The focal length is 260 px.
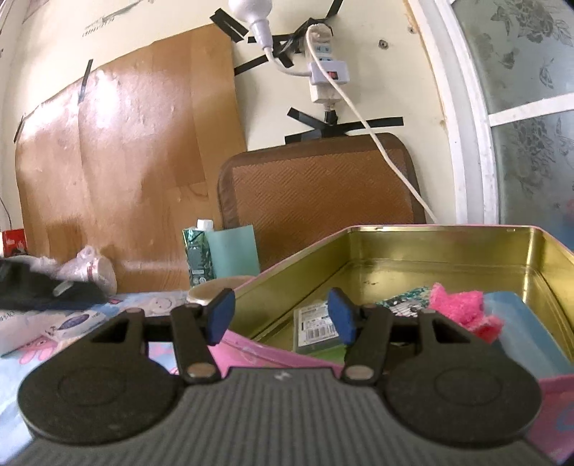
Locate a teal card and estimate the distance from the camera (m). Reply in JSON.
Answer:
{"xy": [233, 251], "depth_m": 0.419}

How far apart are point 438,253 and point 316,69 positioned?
34.1 cm

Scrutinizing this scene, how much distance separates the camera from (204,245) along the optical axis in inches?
17.10

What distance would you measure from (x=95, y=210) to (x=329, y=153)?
0.53 metres

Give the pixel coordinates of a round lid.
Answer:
[215, 287]

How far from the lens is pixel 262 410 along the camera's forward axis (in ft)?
0.14

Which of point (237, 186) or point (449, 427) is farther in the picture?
point (237, 186)

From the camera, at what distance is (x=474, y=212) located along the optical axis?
0.42 metres

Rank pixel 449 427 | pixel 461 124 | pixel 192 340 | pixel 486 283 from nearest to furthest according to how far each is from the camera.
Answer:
pixel 449 427
pixel 192 340
pixel 486 283
pixel 461 124

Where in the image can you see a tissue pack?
(54, 323)

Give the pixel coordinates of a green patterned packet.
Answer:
(405, 299)

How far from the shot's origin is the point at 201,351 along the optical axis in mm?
66

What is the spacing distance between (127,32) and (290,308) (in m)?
0.71

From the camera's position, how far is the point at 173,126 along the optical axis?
46.3 centimetres

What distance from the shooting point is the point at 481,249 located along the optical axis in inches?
11.58

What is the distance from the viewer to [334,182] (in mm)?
447

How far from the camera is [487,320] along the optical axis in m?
0.12

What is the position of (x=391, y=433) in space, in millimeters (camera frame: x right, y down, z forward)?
(21, 37, 36)

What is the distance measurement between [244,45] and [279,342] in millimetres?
526

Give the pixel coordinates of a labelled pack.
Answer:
(314, 328)

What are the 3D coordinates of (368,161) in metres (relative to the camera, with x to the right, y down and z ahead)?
(0.154, -0.119, 0.435)

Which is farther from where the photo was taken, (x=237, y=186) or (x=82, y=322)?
(x=237, y=186)

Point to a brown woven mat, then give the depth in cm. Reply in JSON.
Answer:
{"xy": [316, 186], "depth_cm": 45.1}
